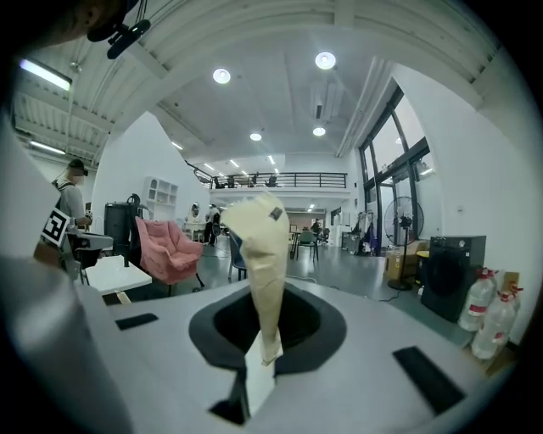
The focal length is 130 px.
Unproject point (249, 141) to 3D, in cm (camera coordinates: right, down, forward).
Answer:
(-123.3, -405.2, 632.0)

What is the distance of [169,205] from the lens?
10.027ft

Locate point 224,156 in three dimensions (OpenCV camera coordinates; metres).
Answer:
(-3.009, -3.772, 7.441)

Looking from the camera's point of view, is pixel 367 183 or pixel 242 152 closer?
pixel 367 183

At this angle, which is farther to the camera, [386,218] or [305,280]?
[386,218]

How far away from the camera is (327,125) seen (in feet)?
15.09

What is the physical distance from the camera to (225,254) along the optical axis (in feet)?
10.56

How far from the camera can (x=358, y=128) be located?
359.0 centimetres

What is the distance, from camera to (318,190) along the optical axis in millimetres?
5556

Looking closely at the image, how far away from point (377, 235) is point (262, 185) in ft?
18.67

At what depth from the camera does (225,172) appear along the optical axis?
9.13 metres

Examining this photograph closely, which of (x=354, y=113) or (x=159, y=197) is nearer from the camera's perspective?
(x=159, y=197)

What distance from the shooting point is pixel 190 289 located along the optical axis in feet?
4.27

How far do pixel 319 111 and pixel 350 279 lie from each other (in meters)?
4.60

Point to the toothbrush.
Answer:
(258, 254)

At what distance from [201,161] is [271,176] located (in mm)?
5224

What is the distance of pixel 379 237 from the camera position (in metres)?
3.25

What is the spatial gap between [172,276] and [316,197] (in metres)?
5.72
